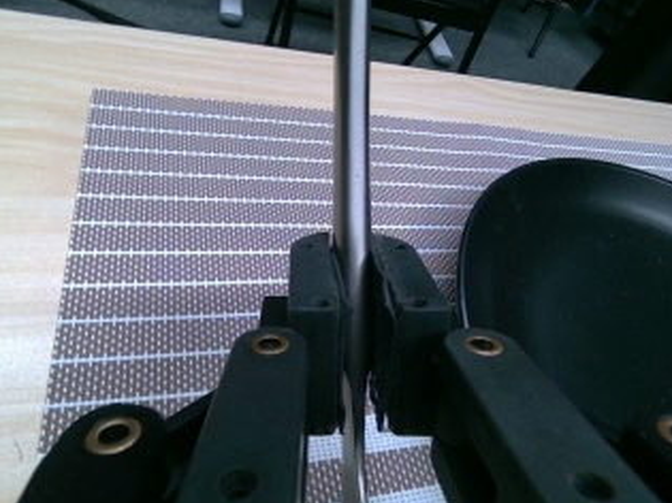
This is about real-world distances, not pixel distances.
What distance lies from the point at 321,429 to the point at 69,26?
235mm

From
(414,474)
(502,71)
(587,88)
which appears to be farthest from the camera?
(502,71)

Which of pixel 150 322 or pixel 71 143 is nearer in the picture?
pixel 150 322

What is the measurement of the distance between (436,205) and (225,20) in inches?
56.83

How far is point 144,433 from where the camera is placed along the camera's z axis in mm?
57

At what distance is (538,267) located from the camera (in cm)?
19.4

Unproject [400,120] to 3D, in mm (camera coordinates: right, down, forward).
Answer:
(34, -70, 250)

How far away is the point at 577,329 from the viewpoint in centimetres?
18.4

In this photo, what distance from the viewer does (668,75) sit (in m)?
1.255

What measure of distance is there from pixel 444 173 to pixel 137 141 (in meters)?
0.143

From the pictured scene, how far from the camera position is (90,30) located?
221mm

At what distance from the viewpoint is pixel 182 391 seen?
0.133 metres

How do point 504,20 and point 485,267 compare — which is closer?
point 485,267

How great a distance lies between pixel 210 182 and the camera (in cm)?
18.4

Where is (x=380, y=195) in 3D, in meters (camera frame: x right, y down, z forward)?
(0.020, -0.025, 0.209)

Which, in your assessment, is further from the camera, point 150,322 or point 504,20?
point 504,20

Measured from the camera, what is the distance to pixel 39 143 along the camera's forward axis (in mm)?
171

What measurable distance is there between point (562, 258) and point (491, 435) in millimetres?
165

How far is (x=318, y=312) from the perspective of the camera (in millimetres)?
77

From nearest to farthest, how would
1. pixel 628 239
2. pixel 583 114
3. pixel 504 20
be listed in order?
1. pixel 628 239
2. pixel 583 114
3. pixel 504 20

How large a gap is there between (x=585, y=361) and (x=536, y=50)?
2.022 m

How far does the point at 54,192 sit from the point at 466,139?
0.659ft

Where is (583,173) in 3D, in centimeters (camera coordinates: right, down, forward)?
(11.4, -3.6, 22.0)
